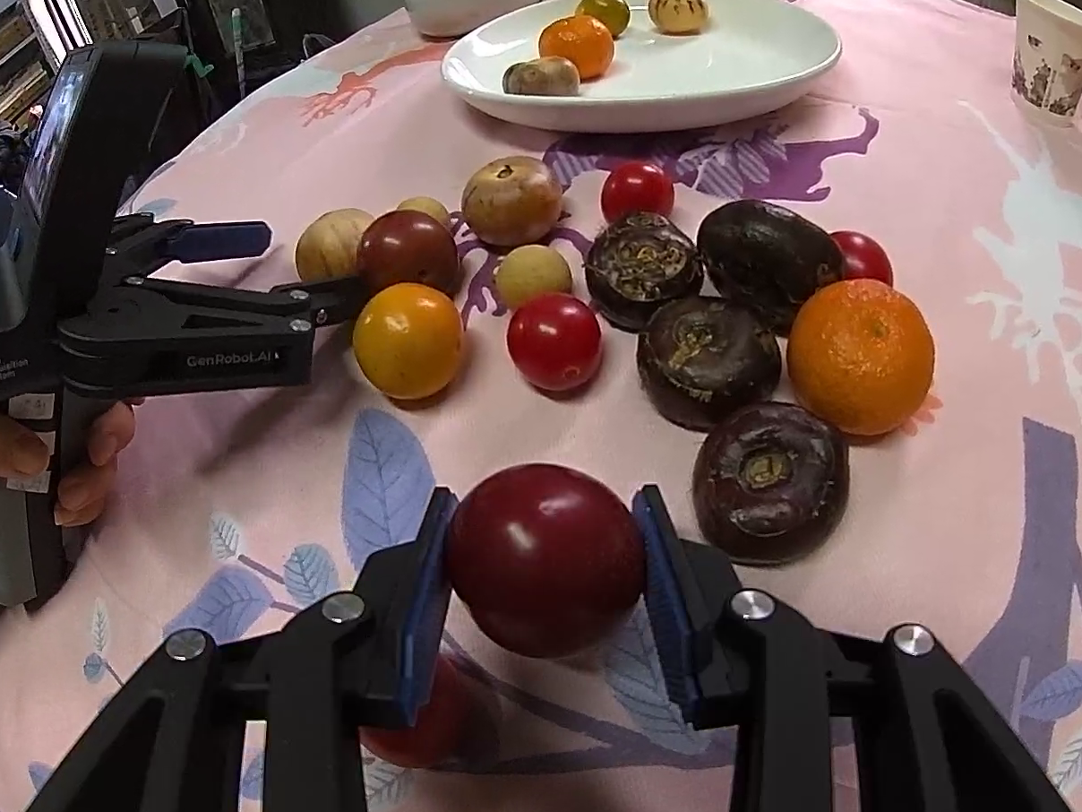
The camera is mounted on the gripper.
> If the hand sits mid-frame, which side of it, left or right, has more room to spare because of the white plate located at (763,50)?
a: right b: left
b
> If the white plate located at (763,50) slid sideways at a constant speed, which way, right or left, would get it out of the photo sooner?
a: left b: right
b
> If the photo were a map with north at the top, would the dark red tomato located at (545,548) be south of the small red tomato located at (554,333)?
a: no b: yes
b
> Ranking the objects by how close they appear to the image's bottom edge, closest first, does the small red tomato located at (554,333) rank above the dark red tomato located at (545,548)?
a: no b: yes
a
